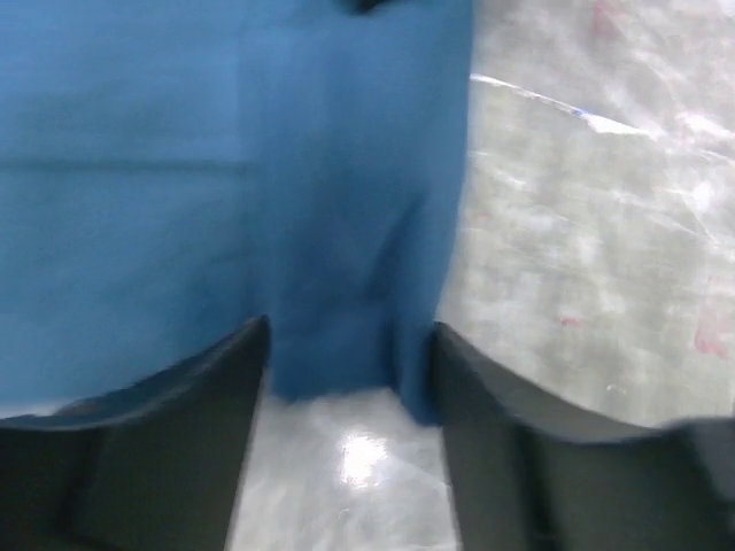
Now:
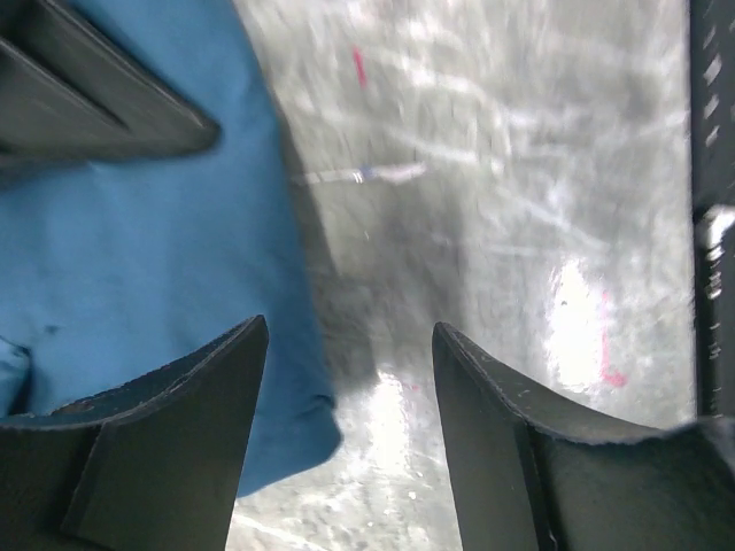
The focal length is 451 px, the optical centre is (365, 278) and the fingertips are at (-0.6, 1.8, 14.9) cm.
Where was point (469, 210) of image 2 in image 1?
[642, 178]
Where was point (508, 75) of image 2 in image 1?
[694, 84]
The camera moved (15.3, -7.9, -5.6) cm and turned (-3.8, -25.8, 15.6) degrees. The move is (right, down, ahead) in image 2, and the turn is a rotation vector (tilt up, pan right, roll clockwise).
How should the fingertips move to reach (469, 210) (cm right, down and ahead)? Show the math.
In image 1: (642, 178)
Lens distortion: small
Without the rotation = (642, 178) rotated by (3.8, 25.8, -15.6) degrees = (1004, -71)
Shift in x = 1004 - 469 = 535 px
Pixels from centre = 1004 - 365 = 639 px
Depth = (focal length * move right - pixels from centre * move ahead) / shift = (451 * 15.3 - 639 * (-5.6)) / 535 = (6900.3 - (-3578.4)) / 535 = 10478.7 / 535 = 19.6 cm
Right of the camera = (x - centre x) * depth / focal length = (469 - 365) * 19.6 / 451 = 4.5 cm
Down from the camera = (y - centre y) * depth / focal length = (210 - 278) * 19.6 / 451 = -3.0 cm
From the fingertips = (right, down, depth) - fingertips = (4.5, -3.0, 19.6) - (-0.6, 1.8, 14.9) = (5.1, -4.8, 4.7) cm
Would closing now pinch that exact spot? no
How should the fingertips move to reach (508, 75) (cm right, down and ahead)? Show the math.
In image 1: (694, 84)
Lens distortion: small
Without the rotation = (694, 84) rotated by (3.8, 25.8, -15.6) degrees = (1094, -281)
Shift in x = 1094 - 508 = 586 px
Pixels from centre = 1094 - 365 = 729 px
Depth = (focal length * move right - pixels from centre * move ahead) / shift = (451 * 15.3 - 729 * (-5.6)) / 586 = (6900.3 - (-4082.4)) / 586 = 10982.7 / 586 = 18.7 cm
Right of the camera = (x - centre x) * depth / focal length = (508 - 365) * 18.7 / 451 = 5.9 cm
Down from the camera = (y - centre y) * depth / focal length = (75 - 278) * 18.7 / 451 = -8.4 cm
From the fingertips = (right, down, depth) - fingertips = (5.9, -8.4, 18.7) - (-0.6, 1.8, 14.9) = (6.5, -10.2, 3.8) cm
Would closing now pinch that exact spot? no
